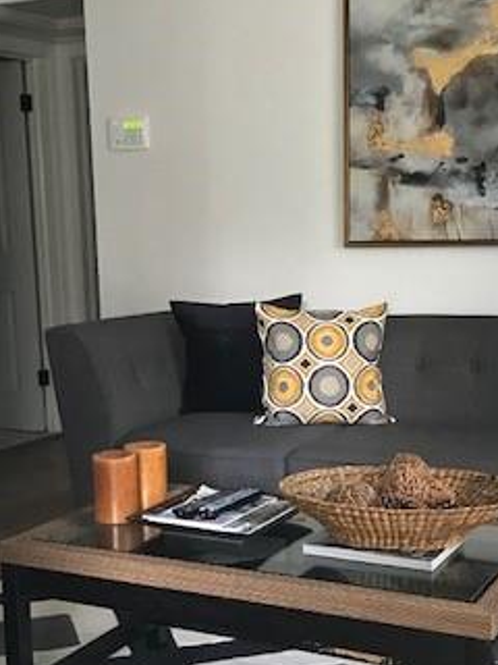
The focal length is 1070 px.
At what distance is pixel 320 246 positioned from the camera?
406 cm

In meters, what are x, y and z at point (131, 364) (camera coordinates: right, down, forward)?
(-0.38, 0.11, 3.51)

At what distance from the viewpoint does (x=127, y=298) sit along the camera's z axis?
447 centimetres

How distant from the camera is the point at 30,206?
229 inches

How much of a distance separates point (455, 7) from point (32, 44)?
8.72ft

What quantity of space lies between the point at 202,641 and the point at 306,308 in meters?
1.62

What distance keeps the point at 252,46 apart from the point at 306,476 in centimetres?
234

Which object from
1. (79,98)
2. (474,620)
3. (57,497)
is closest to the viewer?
(474,620)

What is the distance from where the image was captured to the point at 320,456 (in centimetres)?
304

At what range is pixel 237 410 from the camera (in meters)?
3.57

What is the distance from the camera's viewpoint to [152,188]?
14.4 ft

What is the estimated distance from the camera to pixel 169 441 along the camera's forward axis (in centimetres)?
323

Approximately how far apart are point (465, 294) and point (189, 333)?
99 centimetres

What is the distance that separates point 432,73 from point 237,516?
6.83 ft

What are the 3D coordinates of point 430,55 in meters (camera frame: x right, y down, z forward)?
(0.63, -0.95, 3.78)

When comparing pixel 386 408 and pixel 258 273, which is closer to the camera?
pixel 386 408

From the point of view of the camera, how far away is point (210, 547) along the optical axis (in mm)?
2130

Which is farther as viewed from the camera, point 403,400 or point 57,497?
point 57,497

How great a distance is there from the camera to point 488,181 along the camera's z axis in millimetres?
3715

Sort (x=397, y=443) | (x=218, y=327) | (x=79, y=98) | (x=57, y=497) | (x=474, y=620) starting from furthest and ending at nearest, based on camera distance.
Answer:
(x=79, y=98) → (x=57, y=497) → (x=218, y=327) → (x=397, y=443) → (x=474, y=620)

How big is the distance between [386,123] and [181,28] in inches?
37.2

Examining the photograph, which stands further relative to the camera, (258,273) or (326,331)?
(258,273)

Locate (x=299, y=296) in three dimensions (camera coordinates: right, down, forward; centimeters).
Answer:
(19, -13, 392)
